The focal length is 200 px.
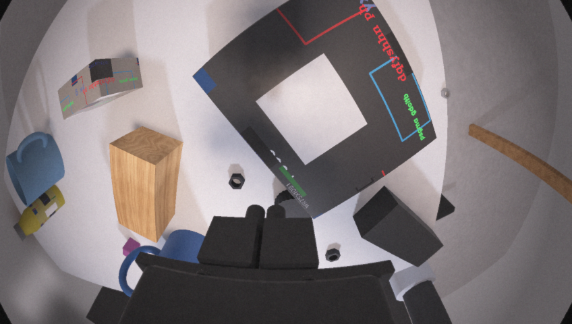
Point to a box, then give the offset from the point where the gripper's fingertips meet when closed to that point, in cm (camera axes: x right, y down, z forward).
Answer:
[321, 98], offset (3.1, -6.3, 1.0)

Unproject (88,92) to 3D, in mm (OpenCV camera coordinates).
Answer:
(-143, -50, 86)

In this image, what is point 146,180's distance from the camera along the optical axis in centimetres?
12.4

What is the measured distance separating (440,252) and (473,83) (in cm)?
191.9

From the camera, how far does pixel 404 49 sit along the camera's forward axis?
5.03 inches

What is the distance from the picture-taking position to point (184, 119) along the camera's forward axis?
0.15 metres

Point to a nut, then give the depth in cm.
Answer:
(235, 184), 17.7 cm

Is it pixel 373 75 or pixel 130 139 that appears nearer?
pixel 373 75

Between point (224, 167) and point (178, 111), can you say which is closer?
point (178, 111)

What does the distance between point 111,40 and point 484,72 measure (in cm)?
196.5

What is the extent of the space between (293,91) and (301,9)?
50mm

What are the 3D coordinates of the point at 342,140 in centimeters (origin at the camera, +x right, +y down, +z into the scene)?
(3.6, -1.4, 12.3)

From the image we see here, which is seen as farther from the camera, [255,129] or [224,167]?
[224,167]

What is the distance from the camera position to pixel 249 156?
0.17m

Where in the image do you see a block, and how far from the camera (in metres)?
(145,180), 0.124 metres

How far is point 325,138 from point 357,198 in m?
0.10

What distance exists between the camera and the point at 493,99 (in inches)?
37.35

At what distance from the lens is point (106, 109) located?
0.14m

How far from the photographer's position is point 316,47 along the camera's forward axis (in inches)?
3.90

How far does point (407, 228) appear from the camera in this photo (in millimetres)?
169
